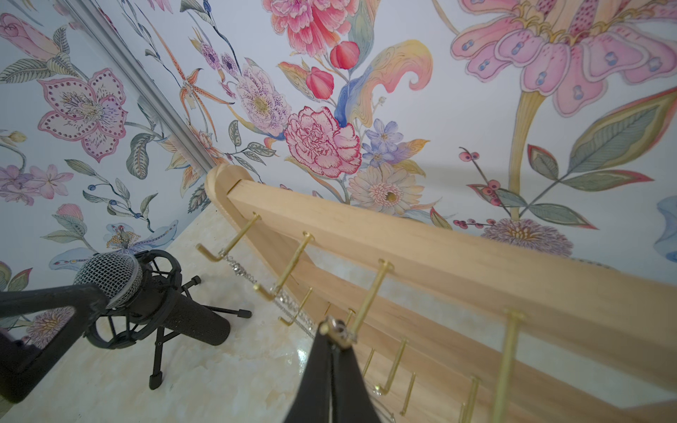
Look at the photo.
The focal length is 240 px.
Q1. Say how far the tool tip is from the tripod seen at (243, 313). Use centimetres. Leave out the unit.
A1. 34.9

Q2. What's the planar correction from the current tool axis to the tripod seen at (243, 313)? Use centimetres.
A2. left by 14.6; down by 23.8

